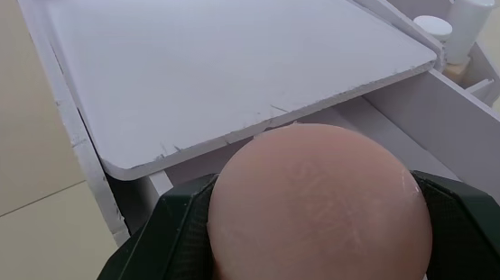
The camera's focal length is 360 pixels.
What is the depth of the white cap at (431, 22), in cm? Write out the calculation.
Physical size ≈ 2.1 cm
Edge pixels: (421, 15), (450, 36)
Size in the image = √((450 - 421)² + (36 - 15)²) = 36 px
Depth = focal length · physical size / size in the image = 360 · 2.1 / 36 = 21.0 cm
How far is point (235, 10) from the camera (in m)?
0.18
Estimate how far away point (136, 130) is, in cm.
11.5
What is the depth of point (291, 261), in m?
0.08
